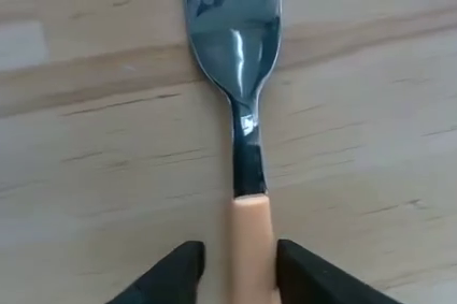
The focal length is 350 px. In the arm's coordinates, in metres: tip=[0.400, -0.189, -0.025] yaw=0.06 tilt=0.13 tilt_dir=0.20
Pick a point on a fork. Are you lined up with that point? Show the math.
Fork: pixel (245, 216)
Where the gripper would land: (239, 256)
Offset right in the image ≈ -0.003 m
Offset up in the image ≈ 0.020 m
Image right, in the arm's axes = (cos(yaw), sin(yaw)) = (cos(0.06), sin(0.06)) = (0.998, 0.060)
Image up, in the arm's axes = (-sin(yaw), cos(yaw)) = (-0.060, 0.998)
Move = offset right * image right + offset up * image up = -0.003 * (0.998, 0.060) + 0.020 * (-0.060, 0.998) = (-0.004, 0.020) m
Goal = tip + move = (0.400, -0.189) + (-0.004, 0.020) = (0.396, -0.169) m
Distance to move = sqrt((-0.004)^2 + 0.020^2) = 0.02040 m
Lined up (within 0.02 m)? 0.02040 >= 0.02, so no
